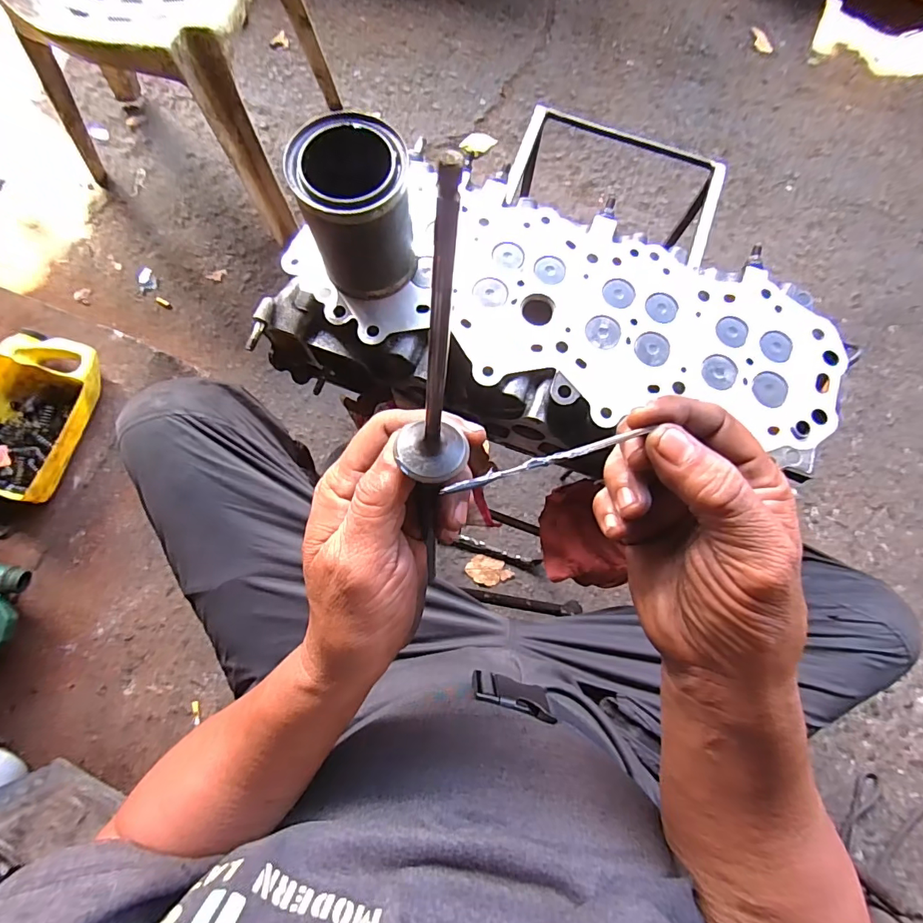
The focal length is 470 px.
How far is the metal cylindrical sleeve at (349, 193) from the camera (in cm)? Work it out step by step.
Opposite edges: (324, 115), (399, 289)
Actual size ≈ 14.7 cm
Size in the image = √((399 - 324)² + (289 - 115)²) = 189 px
Distance = focal length × actual size / size in the image = 470 × 14.7 / 189 = 36.6 cm
